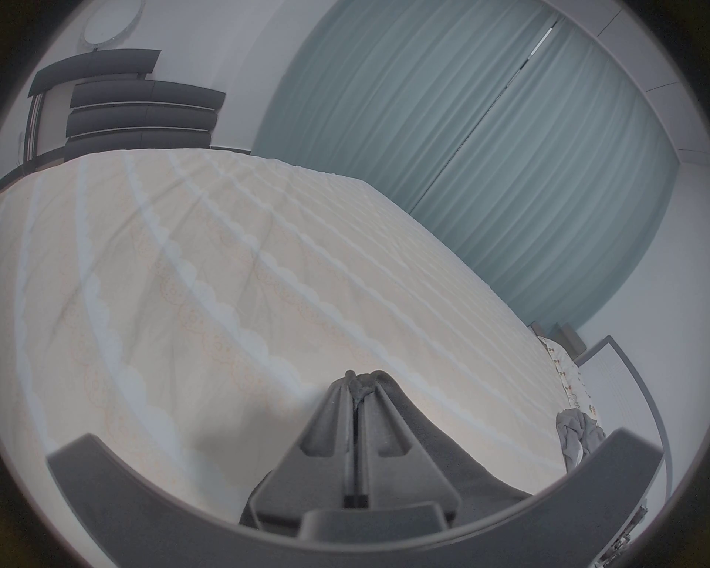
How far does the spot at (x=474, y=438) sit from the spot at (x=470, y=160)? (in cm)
around 138.2 centimetres

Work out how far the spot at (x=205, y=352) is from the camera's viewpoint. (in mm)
around 95 millimetres

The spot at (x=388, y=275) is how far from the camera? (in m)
around 0.298 metres

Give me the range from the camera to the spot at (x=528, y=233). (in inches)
around 38.1 inches

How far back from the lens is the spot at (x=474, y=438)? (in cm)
around 14.9 centimetres

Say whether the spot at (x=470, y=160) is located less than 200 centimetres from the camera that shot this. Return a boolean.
true

